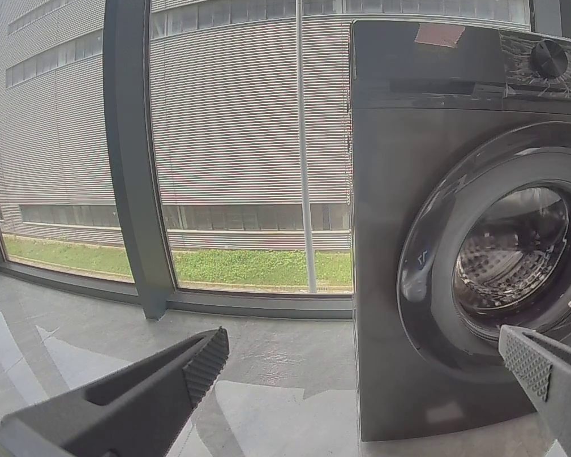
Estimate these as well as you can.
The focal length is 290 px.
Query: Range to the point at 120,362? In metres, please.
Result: 0.945m
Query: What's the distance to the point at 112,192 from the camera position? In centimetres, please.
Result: 120.9cm
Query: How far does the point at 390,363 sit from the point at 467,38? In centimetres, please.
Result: 54.1cm
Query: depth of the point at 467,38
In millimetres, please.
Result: 288mm
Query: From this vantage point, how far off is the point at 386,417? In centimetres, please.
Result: 54.3cm
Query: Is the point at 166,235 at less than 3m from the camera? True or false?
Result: true
